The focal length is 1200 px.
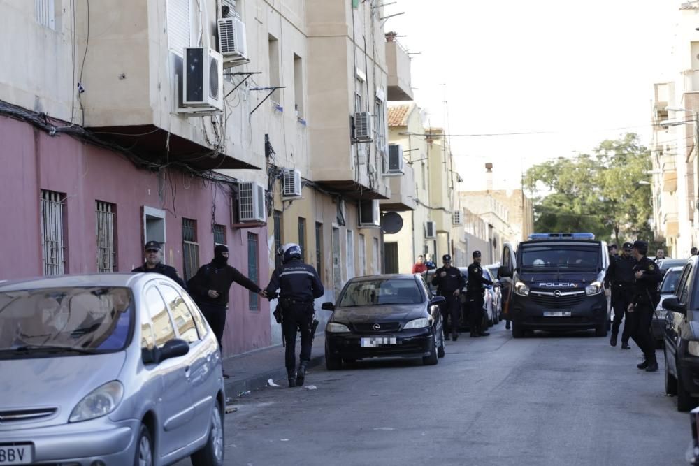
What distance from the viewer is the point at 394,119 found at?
168ft

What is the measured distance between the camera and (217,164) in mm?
19469

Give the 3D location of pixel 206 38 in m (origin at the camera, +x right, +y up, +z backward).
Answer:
(-2.16, 2.95, -18.11)

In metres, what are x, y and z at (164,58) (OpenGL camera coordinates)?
(-2.44, 2.30, -15.78)

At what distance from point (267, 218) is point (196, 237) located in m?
4.27

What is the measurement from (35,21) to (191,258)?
6.99 m

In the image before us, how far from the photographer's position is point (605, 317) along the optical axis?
83.6 feet

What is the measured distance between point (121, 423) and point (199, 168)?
13134 millimetres

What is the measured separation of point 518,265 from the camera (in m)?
26.4

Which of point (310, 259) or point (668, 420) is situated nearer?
point (668, 420)

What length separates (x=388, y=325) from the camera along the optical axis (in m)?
18.3

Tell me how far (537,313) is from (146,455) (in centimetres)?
1886

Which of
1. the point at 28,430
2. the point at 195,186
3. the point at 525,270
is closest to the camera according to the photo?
the point at 28,430

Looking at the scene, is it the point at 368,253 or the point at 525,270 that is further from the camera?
the point at 368,253

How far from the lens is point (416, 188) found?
50906mm

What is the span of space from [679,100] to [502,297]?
149 feet

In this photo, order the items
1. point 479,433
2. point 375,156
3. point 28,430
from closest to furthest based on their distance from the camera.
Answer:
point 28,430
point 479,433
point 375,156

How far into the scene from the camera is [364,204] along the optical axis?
1320 inches

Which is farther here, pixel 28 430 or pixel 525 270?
pixel 525 270

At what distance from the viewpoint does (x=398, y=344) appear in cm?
1820

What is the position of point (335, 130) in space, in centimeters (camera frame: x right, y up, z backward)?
(-33, 237, -2767)

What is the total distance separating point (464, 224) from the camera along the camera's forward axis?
69.6 metres

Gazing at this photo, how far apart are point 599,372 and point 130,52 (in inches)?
303
